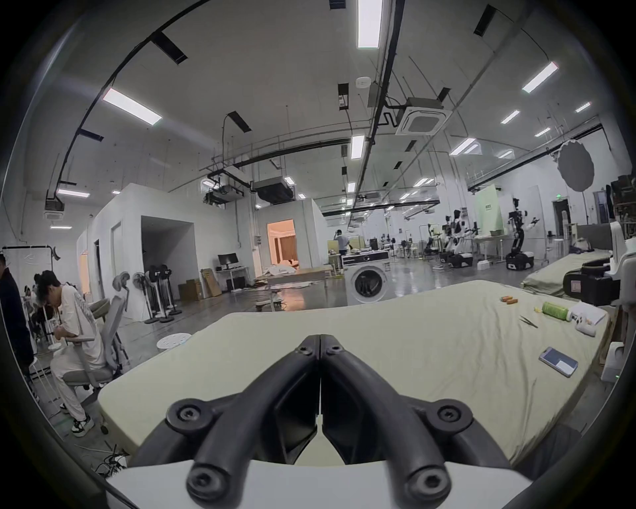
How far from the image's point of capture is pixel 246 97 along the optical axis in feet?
11.96

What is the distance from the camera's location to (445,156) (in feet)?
18.86

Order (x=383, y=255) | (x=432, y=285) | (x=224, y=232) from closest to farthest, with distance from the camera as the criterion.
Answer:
(x=383, y=255)
(x=432, y=285)
(x=224, y=232)

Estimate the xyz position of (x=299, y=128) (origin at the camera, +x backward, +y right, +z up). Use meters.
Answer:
(-5.557, -0.669, 4.399)

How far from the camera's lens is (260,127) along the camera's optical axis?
513.0cm

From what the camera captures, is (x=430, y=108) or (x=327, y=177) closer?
(x=430, y=108)

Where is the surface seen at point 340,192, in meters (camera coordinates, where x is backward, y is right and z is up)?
(-9.241, 1.116, 3.210)

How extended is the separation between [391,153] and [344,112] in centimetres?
389.8

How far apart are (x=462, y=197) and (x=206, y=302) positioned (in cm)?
936.5

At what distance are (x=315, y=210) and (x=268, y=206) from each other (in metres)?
1.98

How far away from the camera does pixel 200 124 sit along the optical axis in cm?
413.1

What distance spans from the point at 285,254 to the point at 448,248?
238.52 inches

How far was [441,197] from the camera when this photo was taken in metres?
6.32

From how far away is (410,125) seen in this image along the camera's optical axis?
2.99 m

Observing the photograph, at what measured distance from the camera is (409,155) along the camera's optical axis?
7894 mm

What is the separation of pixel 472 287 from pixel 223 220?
7.21 metres

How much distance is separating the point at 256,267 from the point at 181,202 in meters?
3.61

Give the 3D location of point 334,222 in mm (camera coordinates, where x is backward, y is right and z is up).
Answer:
(-8932, 762, 1533)

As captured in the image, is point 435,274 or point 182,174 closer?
point 435,274

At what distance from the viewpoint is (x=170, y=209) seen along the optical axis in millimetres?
3993

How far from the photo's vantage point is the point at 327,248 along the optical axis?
8416 mm

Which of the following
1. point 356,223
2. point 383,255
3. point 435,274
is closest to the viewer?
point 383,255
